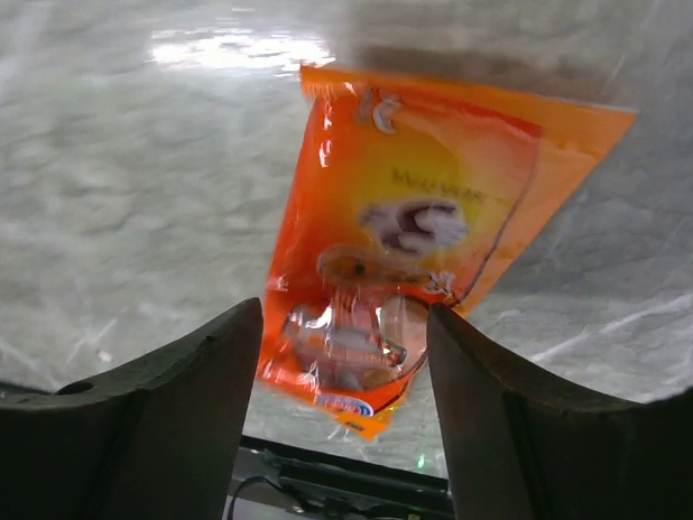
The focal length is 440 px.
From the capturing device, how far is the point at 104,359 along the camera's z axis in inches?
10.78

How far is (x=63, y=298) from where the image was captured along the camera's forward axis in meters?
0.233

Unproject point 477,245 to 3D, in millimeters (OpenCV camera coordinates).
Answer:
(36, -4, 120)

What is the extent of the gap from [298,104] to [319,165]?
22mm

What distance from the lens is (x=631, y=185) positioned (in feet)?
0.367

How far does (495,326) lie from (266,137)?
10.5 cm

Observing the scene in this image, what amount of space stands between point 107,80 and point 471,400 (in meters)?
0.133

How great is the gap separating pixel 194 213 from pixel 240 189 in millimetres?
25

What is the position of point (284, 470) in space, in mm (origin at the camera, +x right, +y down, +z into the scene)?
(-45, 152, 319)

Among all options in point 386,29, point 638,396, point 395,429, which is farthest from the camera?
point 395,429

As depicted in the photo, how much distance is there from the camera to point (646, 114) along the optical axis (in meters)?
0.100

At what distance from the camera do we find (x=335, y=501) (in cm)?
32.7

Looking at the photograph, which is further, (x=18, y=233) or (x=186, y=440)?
(x=18, y=233)

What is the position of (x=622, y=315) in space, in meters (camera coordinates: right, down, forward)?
(0.092, 0.018, 0.144)

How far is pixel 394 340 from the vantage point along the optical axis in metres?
0.150

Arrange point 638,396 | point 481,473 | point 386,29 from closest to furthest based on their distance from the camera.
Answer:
point 481,473
point 386,29
point 638,396

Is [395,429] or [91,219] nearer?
[91,219]

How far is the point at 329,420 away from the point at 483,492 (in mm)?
187

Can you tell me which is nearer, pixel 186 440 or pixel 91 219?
pixel 186 440

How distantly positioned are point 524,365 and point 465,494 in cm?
3.0

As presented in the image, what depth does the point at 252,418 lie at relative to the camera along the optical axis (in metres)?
0.280

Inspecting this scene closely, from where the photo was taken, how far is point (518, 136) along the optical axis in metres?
0.096

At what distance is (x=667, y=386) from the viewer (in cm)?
16.2
